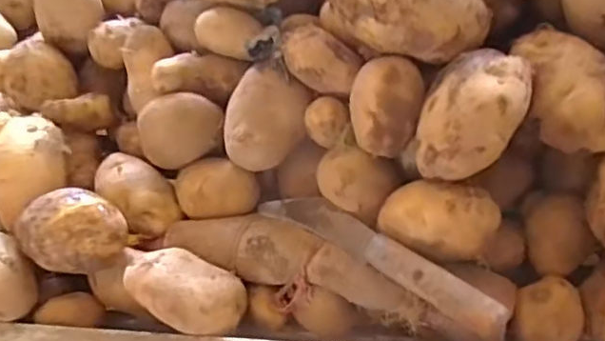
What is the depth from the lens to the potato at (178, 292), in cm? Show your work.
Edges: (126, 267), (239, 323)
Actual size across the line of sight ≈ 9.5 cm
Apparent size = √((239 − 126)² + (323 − 267)²) = 126 px
Focal length ≈ 590 px
Depth = focal length × actual size / apparent size = 590 × 9.5 / 126 = 44.5 cm
